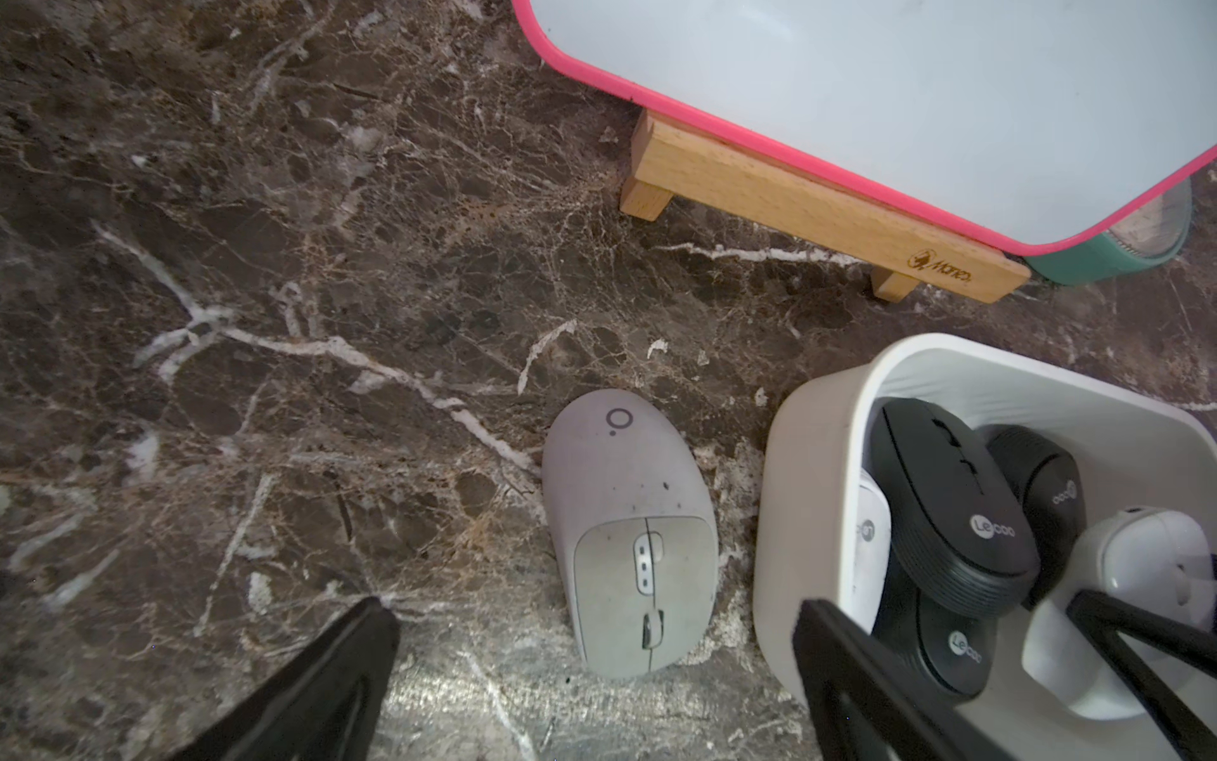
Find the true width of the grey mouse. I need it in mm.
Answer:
A gripper closing on the grey mouse needs an opening of about 62 millimeters.
